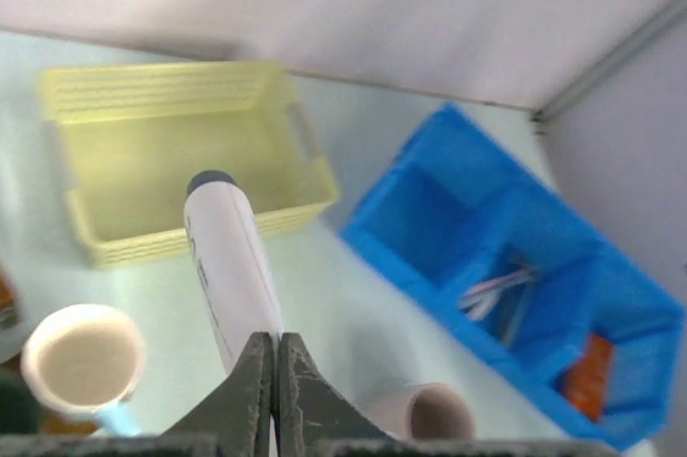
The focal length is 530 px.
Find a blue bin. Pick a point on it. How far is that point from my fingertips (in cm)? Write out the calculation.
Where the fingertips would meet: at (280, 344), depth: about 14.9 cm
Blue bin: at (456, 218), depth: about 79.9 cm
Forward = object depth - fingertip depth = 79.9 - 14.9 = 65.0 cm
Right of the fingertips: about 26.1 cm
Down from the fingertips: about -10.8 cm
Straight-line distance = sqrt(forward^2 + right^2 + down^2) = sqrt(65.0^2 + 26.1^2 + (-10.8)^2) = 70.9 cm
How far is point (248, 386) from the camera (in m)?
0.099
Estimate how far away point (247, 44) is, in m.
0.743
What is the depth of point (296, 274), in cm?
66.0
